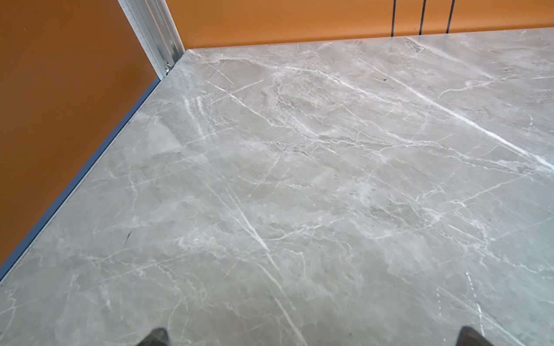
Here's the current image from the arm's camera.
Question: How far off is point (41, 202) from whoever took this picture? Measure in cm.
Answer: ~32.9 centimetres.

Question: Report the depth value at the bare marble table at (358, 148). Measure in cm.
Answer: ~24.9 centimetres.

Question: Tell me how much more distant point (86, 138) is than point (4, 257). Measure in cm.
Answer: ~8.0 centimetres.

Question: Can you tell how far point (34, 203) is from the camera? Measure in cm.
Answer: ~32.4 centimetres.

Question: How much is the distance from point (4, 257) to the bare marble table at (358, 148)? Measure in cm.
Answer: ~32.9 centimetres.

